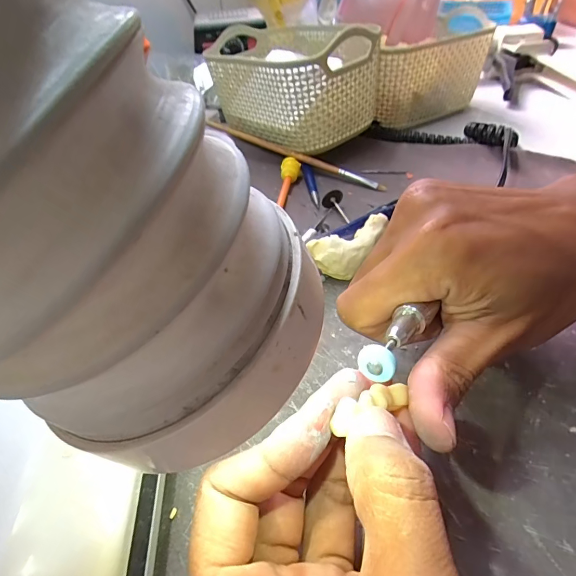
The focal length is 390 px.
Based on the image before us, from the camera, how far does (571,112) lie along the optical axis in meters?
0.469

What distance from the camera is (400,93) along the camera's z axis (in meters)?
0.394

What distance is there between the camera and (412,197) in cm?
15.9

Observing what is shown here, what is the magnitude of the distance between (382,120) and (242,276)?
15.96 inches

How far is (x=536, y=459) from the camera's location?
16.6cm

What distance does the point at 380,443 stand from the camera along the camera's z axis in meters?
0.107

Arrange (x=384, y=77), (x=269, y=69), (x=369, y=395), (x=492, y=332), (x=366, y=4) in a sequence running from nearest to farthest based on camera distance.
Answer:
(x=369, y=395) < (x=492, y=332) < (x=269, y=69) < (x=384, y=77) < (x=366, y=4)

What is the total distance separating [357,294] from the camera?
0.532 feet

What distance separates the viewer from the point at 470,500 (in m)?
0.156

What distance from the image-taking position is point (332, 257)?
0.237 m

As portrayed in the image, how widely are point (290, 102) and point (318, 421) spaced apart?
289mm

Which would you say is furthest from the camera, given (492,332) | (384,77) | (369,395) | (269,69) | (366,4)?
(366,4)

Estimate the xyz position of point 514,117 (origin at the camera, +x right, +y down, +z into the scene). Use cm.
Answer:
(26.9, -20.2, 46.8)

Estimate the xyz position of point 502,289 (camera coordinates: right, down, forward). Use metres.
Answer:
(0.077, 0.000, 0.142)

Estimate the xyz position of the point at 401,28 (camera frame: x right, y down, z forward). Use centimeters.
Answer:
(14.5, -33.1, 50.1)

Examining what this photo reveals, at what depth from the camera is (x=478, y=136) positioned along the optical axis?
370 millimetres

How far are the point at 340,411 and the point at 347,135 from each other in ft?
1.019

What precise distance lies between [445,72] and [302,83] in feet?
0.598

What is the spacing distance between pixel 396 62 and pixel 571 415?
1.092 feet

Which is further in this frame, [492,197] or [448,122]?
[448,122]

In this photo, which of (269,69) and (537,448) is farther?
(269,69)

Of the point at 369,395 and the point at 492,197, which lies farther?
the point at 492,197

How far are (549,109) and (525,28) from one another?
133 millimetres
